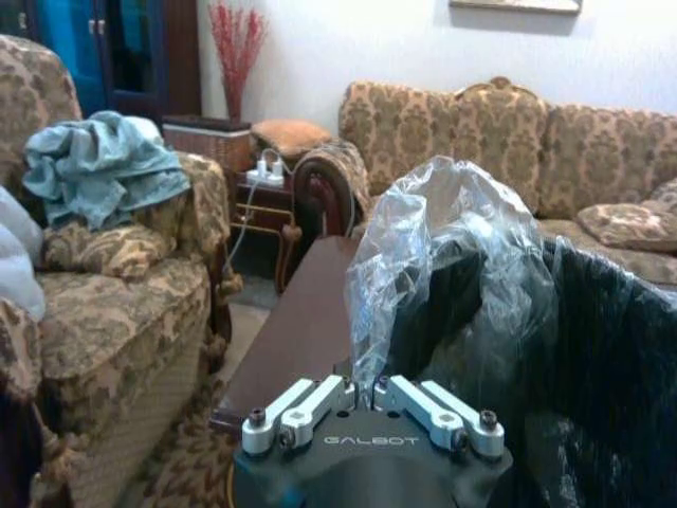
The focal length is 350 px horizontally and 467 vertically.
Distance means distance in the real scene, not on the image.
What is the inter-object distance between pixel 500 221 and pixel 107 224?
1.245 metres

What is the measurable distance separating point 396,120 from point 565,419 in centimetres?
210.7

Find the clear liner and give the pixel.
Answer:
(455, 243)

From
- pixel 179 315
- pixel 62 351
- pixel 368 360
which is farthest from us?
pixel 179 315

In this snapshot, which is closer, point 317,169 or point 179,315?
point 179,315

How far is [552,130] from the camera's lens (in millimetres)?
2092

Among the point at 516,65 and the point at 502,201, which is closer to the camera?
the point at 502,201

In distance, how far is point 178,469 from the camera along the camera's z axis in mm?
1132

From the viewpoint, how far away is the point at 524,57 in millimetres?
2272

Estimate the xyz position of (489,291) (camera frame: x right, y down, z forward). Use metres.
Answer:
(0.089, 0.016, 0.208)

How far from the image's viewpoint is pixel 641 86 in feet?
7.251

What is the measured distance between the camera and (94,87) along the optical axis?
2311 mm

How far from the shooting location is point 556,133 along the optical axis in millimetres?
2085

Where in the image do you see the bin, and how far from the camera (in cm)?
[604,359], 21.5 cm

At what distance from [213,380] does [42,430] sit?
767 mm

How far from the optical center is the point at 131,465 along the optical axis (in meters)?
1.015

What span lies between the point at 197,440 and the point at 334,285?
69.0 cm

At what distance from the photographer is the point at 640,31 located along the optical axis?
7.024 ft

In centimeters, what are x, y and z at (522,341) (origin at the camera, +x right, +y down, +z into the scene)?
(11.1, 3.9, 21.1)
